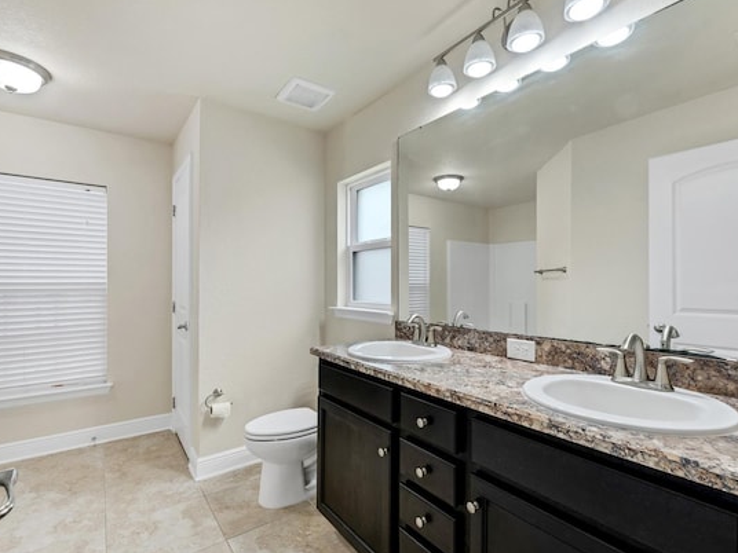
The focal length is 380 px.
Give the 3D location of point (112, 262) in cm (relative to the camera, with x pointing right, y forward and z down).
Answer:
(-199, 297, -11)

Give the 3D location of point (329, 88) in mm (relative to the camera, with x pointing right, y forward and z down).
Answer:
(-235, 2308, -1140)

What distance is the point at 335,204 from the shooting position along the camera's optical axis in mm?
2835

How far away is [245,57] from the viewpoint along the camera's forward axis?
6.55ft

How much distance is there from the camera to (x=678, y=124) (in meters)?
1.20

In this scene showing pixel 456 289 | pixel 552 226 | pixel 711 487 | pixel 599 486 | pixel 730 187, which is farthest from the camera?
pixel 456 289

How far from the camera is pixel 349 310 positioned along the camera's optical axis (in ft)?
8.70

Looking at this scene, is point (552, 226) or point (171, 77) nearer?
point (552, 226)

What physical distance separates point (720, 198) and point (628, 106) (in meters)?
0.44

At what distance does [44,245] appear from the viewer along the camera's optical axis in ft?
8.99

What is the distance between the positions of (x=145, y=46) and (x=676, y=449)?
2558mm

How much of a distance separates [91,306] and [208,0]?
236 centimetres

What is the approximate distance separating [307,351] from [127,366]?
1449mm

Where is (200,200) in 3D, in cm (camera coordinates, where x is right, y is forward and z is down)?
(-106, 241, -48)

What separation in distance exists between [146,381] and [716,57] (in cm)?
377

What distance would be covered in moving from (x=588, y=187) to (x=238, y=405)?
236 centimetres

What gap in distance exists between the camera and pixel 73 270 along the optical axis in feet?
9.29

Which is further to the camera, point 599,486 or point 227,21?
point 227,21

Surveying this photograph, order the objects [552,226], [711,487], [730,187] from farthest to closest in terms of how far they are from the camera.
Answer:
[552,226] → [730,187] → [711,487]

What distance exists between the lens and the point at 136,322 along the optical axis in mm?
3058

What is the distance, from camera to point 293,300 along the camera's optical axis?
282 centimetres

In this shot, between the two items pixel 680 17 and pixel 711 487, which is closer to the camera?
pixel 711 487

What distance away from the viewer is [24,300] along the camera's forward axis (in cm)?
267
